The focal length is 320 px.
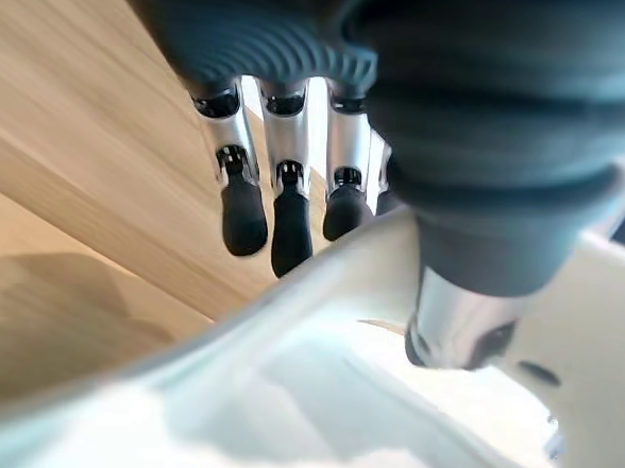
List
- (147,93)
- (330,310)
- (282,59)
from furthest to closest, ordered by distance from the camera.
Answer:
1. (147,93)
2. (330,310)
3. (282,59)

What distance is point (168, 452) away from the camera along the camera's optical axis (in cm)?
10.1

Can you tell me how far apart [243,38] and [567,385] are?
9.6 centimetres

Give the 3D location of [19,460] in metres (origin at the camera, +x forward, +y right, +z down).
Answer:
(0.075, -0.072, 0.055)

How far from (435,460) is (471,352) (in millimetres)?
88

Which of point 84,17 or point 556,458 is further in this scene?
point 556,458

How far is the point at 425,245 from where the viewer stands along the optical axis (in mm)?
62

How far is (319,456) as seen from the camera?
4.76 inches

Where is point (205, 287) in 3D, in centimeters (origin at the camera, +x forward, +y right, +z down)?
(13.4, -4.5, 2.3)

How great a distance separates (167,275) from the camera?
12.4 centimetres

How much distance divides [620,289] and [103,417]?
0.440 ft

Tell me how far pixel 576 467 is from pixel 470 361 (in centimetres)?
8.0

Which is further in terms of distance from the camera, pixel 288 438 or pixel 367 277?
pixel 288 438

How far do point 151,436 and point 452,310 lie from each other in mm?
98

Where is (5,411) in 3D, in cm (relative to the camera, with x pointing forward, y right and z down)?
(7.6, -7.5, 4.4)

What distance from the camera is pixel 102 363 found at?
10.8cm

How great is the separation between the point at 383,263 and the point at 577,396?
49 millimetres

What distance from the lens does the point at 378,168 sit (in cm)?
10.4

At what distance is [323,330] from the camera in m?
0.10

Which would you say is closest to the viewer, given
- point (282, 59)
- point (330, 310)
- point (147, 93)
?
point (282, 59)

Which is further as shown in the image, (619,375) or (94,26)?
(94,26)

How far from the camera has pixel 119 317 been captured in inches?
4.42

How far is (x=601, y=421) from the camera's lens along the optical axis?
93 mm
